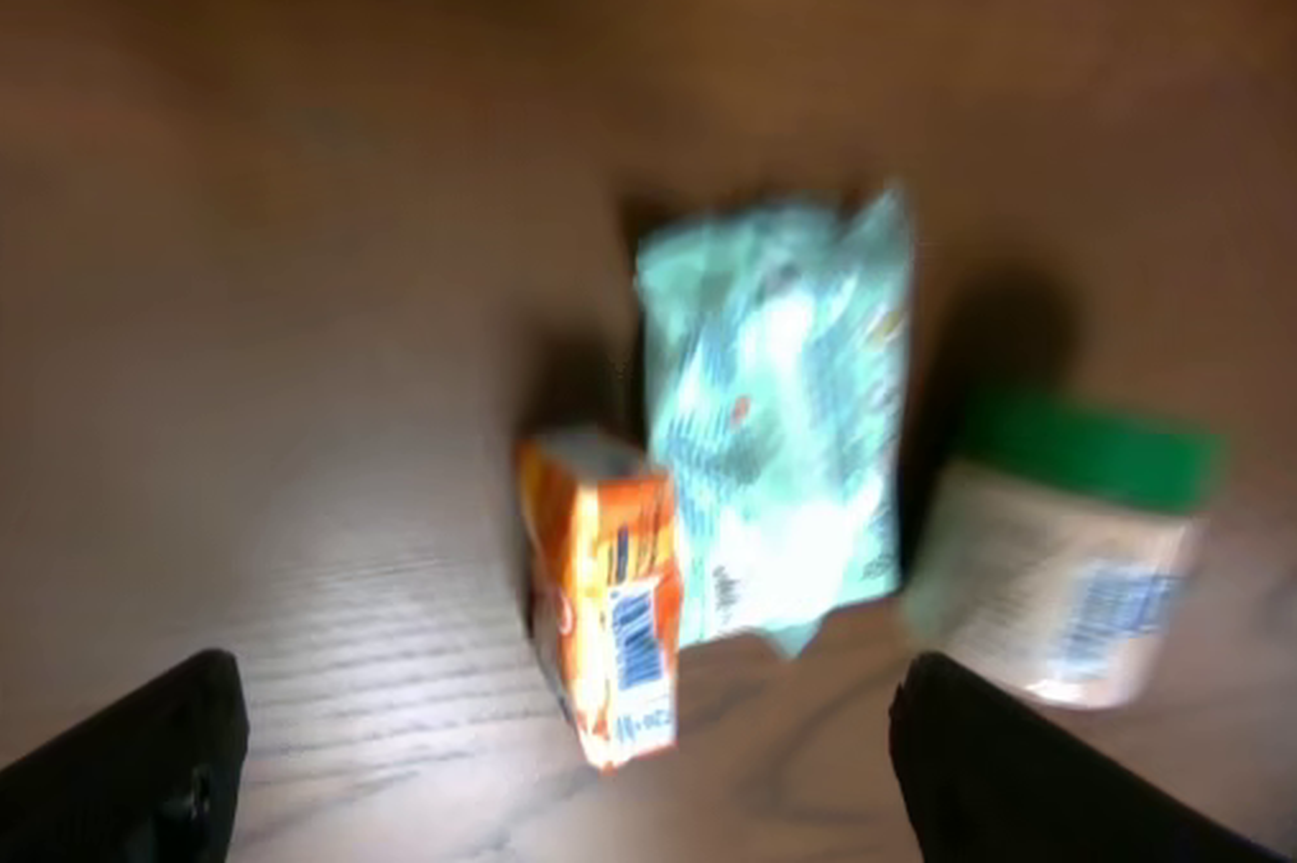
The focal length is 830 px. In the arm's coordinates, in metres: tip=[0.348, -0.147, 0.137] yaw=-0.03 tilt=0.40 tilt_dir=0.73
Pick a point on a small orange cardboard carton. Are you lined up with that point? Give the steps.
Small orange cardboard carton: at (603, 593)
Where the gripper would land: (409, 439)
Offset right in the picture ≈ 0.038 m
Offset up in the picture ≈ -0.028 m
Picture right, in the arm's axes = (cos(yaw), sin(yaw)) = (cos(-0.03), sin(-0.03)) = (1.000, -0.030)
Picture up, in the arm's axes = (-sin(yaw), cos(yaw)) = (0.030, 1.000)
Move = offset right × picture right + offset up × picture up = 0.038 × (1.000, -0.030) + (-0.028) × (0.030, 1.000) = (0.037, -0.029) m
New position = tip + move = (0.348, -0.147) + (0.037, -0.029) = (0.385, -0.176) m
Distance to move = √(0.037² + (-0.029)²) = 0.047 m
Lined up (within 0.02 m)? 0.047 ≥ 0.02, so no
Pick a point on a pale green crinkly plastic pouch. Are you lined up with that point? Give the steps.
Pale green crinkly plastic pouch: at (777, 417)
Where the gripper would land: (409, 439)
Offset right in the picture ≈ 0.097 m
Offset up in the picture ≈ 0.007 m
Picture right, in the arm's axes = (cos(yaw), sin(yaw)) = (cos(-0.03), sin(-0.03)) = (1.000, -0.030)
Picture up, in the arm's axes = (-sin(yaw), cos(yaw)) = (0.030, 1.000)
Move = offset right × picture right + offset up × picture up = 0.097 × (1.000, -0.030) + 0.007 × (0.030, 1.000) = (0.097, 0.004) m
New position = tip + move = (0.348, -0.147) + (0.097, 0.004) = (0.445, -0.143) m
Distance to move = √(0.097² + 0.004²) = 0.097 m
Lined up (within 0.02 m)? 0.097 ≥ 0.02, so no
